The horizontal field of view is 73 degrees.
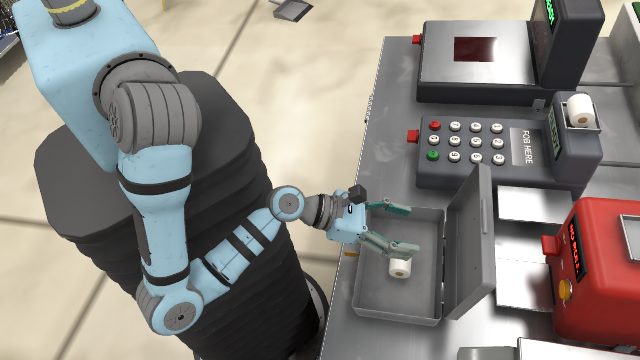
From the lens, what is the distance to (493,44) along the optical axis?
1.235m

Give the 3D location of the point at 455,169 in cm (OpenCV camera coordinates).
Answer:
(30.8, -2.4, 97.7)

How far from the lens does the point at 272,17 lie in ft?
10.789

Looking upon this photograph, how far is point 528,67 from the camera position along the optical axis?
3.787 feet

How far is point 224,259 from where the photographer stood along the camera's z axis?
0.692 meters

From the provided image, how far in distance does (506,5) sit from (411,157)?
2437mm

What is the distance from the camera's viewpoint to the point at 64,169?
30.76 inches

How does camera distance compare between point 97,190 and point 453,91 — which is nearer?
point 97,190

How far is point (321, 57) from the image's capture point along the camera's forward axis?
2883mm

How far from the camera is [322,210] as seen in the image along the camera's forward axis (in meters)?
0.731

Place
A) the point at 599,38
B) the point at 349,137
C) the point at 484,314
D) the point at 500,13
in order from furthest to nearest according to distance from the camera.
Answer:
1. the point at 500,13
2. the point at 349,137
3. the point at 599,38
4. the point at 484,314

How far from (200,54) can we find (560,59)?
259.3 cm

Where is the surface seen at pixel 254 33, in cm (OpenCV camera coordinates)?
(-48.5, -108.4, 318.0)

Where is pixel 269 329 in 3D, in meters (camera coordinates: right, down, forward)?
(-0.147, 0.434, 1.247)

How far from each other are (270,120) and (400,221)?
1.700m

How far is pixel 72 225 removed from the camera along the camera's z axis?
2.281 ft

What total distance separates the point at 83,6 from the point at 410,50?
3.365 ft

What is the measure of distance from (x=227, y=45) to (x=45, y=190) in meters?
2.581

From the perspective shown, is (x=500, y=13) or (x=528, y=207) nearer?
(x=528, y=207)

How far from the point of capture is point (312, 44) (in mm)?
2992

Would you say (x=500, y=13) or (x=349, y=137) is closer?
(x=349, y=137)

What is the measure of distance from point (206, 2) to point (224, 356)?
124.32 inches

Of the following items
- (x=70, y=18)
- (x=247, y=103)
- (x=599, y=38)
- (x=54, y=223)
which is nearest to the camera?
(x=70, y=18)
